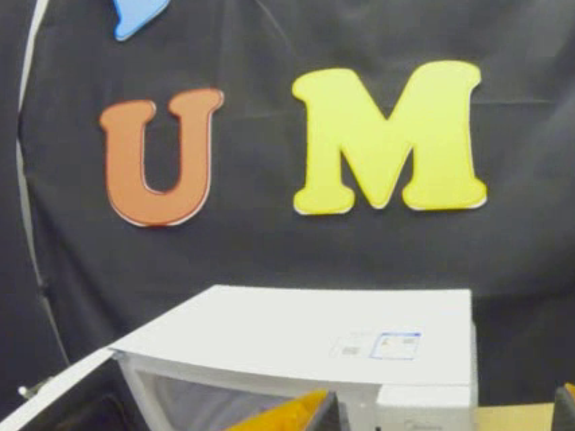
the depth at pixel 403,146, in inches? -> 28.1 inches
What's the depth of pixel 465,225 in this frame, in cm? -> 67.4 centimetres
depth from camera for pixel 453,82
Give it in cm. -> 67.7 centimetres
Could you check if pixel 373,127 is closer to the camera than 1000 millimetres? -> yes
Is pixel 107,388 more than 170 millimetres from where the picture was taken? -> yes
